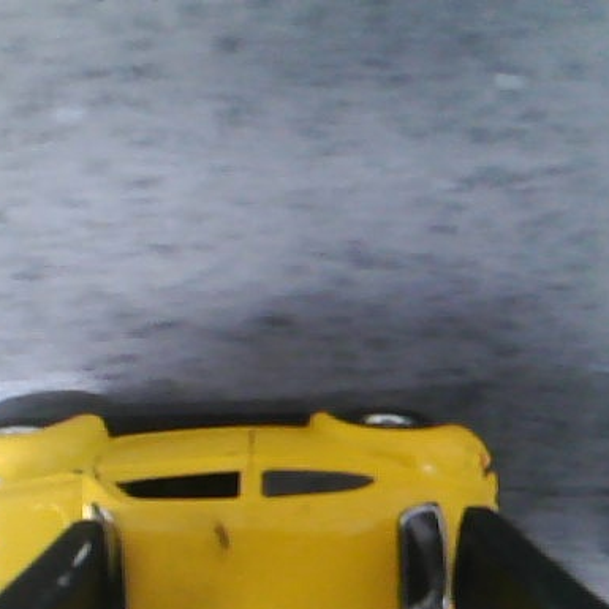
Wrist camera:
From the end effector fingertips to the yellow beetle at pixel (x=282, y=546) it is 8 millimetres.
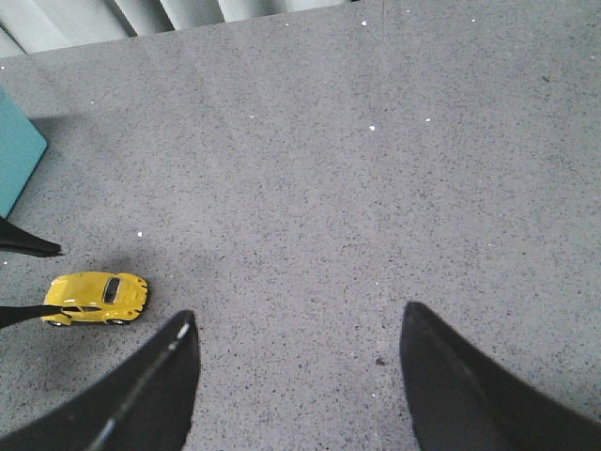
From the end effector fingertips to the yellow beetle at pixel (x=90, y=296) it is 358 millimetres.
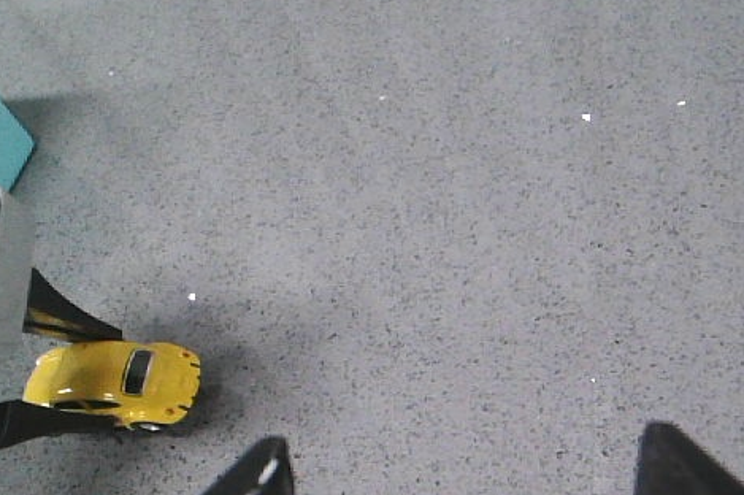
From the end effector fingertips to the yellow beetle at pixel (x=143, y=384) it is 324 millimetres.
